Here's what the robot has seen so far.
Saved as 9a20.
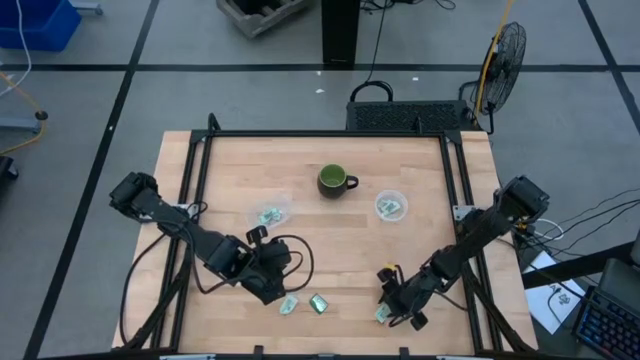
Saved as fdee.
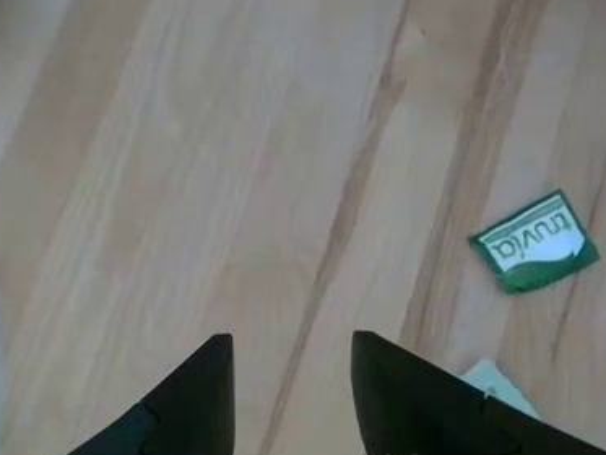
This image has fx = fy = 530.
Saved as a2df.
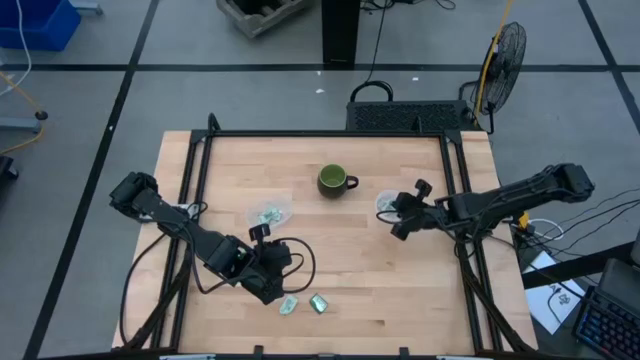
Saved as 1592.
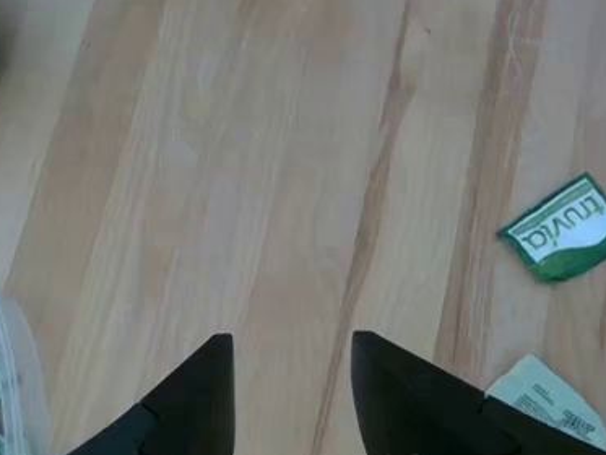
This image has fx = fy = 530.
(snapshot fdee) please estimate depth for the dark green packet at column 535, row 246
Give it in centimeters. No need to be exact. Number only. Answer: 25
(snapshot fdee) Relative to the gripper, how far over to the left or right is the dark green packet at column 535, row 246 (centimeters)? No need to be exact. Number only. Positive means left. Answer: -13
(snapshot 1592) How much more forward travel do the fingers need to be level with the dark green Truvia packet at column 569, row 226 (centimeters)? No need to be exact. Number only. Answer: 14
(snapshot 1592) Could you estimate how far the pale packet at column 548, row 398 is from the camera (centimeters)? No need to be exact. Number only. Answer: 23
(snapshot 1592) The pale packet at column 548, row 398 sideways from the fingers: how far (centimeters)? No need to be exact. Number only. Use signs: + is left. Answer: -13
